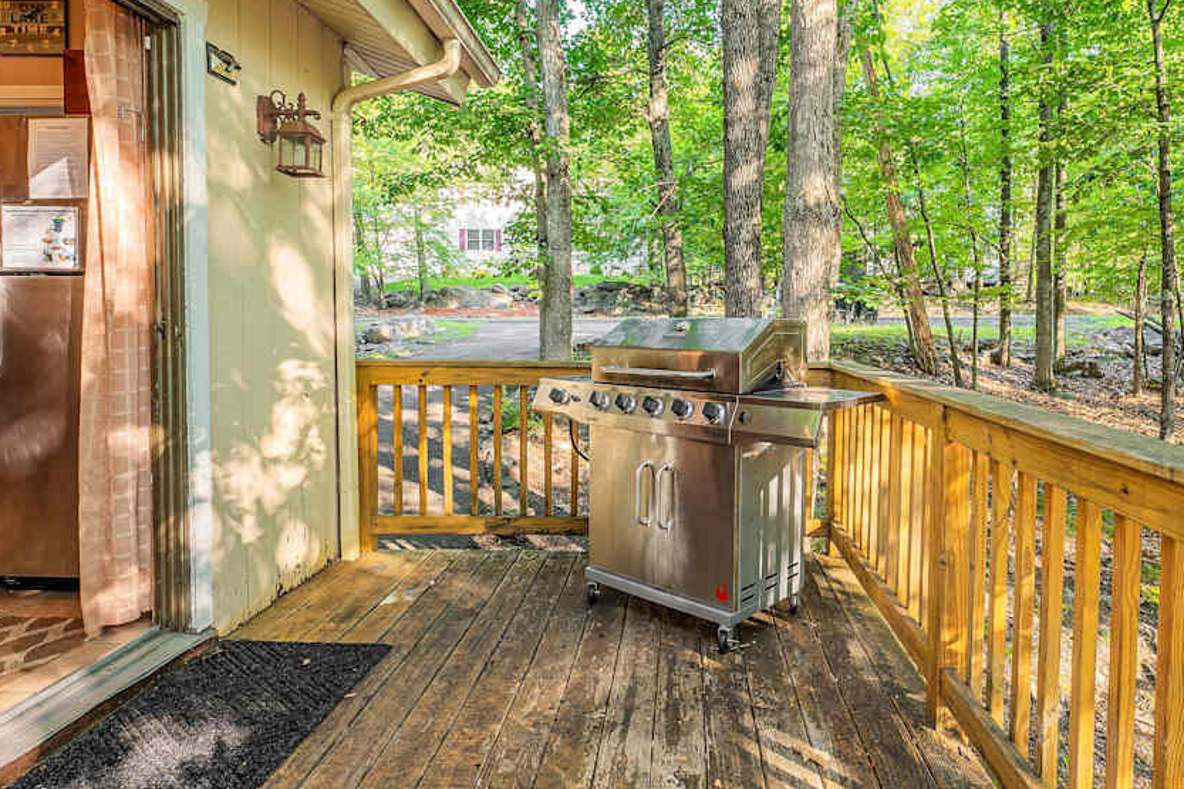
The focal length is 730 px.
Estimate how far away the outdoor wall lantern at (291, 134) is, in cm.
291.2
